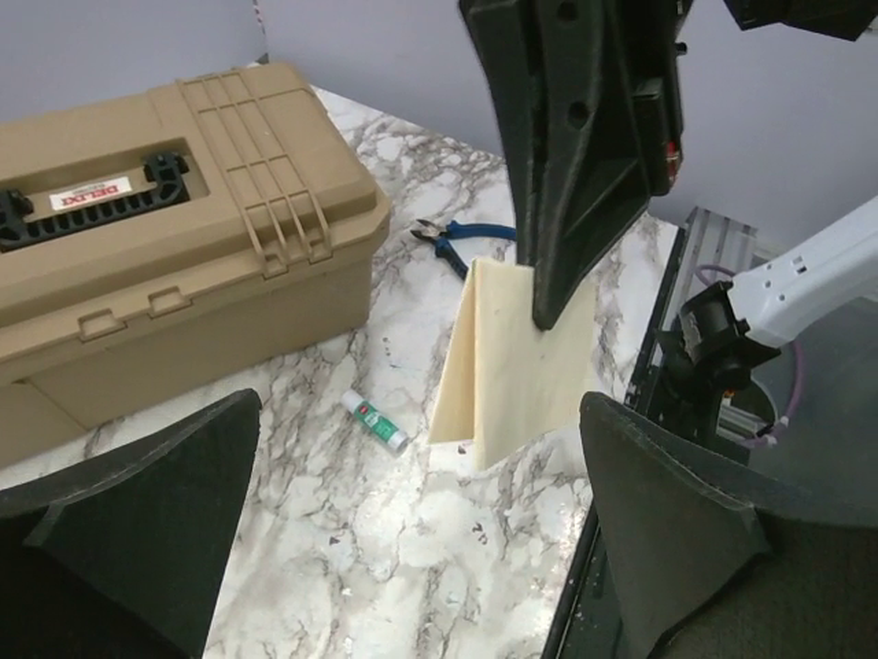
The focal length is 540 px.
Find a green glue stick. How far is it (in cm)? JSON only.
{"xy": [354, 404], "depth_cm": 56.1}
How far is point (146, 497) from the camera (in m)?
0.092
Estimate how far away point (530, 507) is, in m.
0.535
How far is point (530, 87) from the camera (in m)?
0.201
